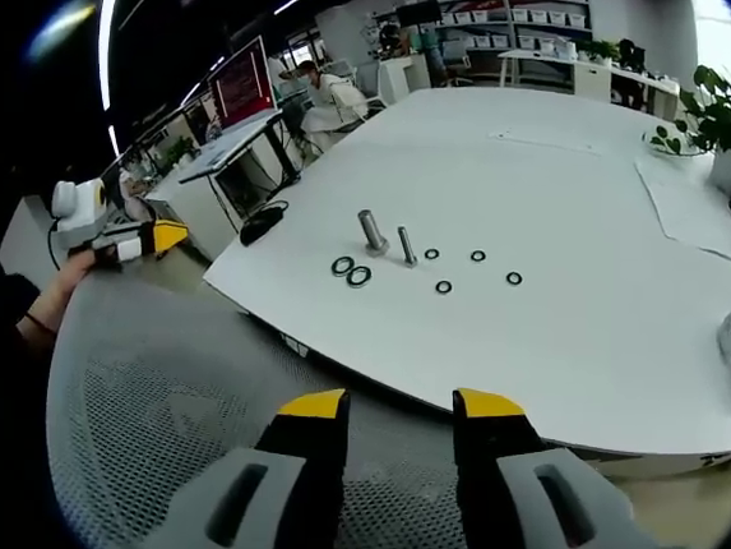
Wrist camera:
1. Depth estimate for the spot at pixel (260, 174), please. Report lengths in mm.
roughly 2392 mm
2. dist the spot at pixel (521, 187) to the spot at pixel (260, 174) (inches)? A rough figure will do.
roughly 100 in
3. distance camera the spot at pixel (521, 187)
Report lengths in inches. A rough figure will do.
roughly 15 in
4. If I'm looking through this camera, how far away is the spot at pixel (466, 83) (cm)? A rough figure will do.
roughly 365 cm
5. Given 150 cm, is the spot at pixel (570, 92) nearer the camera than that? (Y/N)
N
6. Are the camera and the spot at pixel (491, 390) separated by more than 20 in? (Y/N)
N
